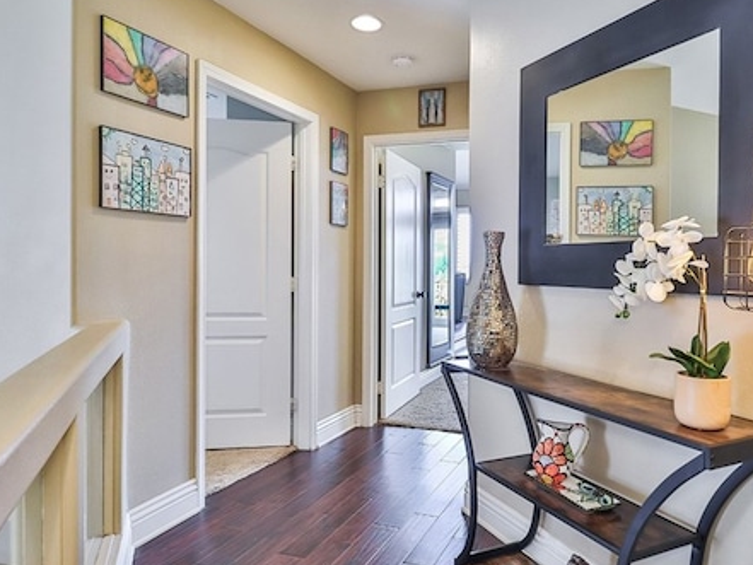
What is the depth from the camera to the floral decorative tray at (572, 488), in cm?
173.2
